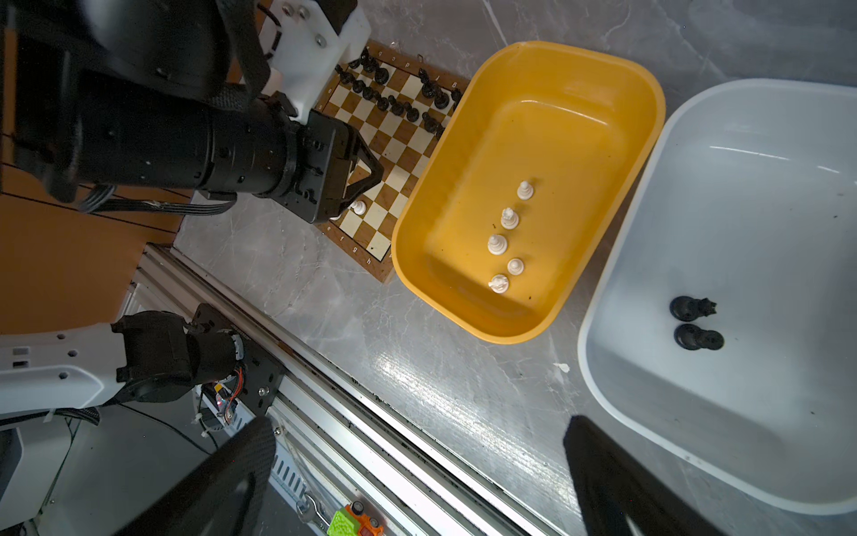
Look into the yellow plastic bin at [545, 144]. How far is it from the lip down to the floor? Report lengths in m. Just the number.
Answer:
0.06
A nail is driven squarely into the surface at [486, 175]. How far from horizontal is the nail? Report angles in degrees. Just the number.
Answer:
89
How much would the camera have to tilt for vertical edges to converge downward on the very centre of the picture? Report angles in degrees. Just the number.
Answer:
22
